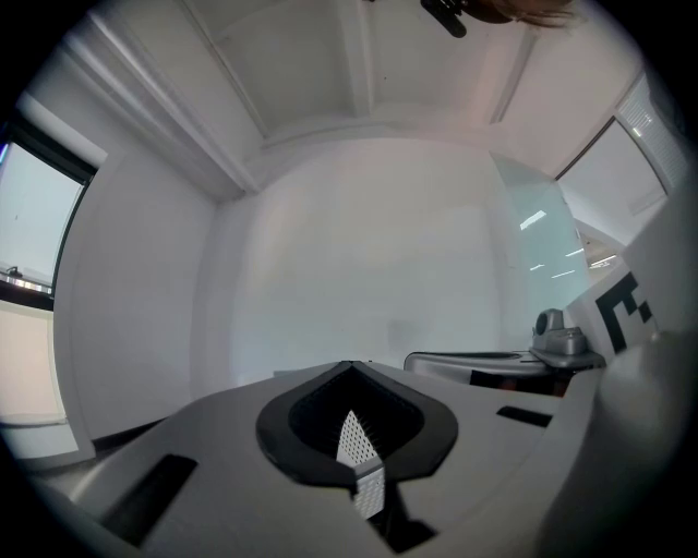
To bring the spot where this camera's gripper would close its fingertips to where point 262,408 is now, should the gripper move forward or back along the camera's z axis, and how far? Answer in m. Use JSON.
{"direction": "back", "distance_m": 0.050}

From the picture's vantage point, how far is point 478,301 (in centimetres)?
78.0

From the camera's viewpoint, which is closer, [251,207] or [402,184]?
[402,184]

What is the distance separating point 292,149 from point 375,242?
1.21 m

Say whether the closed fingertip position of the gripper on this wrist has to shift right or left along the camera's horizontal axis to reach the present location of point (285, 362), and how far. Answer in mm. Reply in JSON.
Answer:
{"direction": "left", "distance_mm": 383}

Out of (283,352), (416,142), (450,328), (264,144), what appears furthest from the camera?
(264,144)

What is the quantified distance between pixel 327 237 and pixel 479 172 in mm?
1242

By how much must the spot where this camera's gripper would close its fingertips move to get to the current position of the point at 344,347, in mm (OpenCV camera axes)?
(-36, 307, 727)

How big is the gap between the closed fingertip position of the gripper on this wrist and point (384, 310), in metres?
0.77

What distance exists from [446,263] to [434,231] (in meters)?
0.20

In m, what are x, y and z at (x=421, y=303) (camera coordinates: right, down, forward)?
(0.382, 0.128, 0.825)

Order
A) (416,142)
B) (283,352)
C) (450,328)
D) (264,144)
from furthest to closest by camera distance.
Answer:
(264,144), (416,142), (283,352), (450,328)

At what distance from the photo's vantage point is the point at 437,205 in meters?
0.92

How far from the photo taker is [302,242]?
1.00 metres

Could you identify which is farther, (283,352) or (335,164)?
(335,164)

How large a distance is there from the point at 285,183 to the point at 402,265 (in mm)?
1073

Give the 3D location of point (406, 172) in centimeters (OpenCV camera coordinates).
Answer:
(39.5, -74.3, 99.4)

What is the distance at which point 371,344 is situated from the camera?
815 mm

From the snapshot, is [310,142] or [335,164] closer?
[335,164]

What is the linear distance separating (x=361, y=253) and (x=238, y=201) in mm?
1194

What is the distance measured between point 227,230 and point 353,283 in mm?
1139

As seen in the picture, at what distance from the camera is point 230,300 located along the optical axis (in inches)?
39.84

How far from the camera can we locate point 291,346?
883 mm

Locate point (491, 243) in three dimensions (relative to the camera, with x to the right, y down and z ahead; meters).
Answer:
(0.881, -0.223, 0.825)

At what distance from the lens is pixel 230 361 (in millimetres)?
928

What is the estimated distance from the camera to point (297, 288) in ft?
3.10

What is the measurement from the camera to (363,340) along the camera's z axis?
0.83 metres
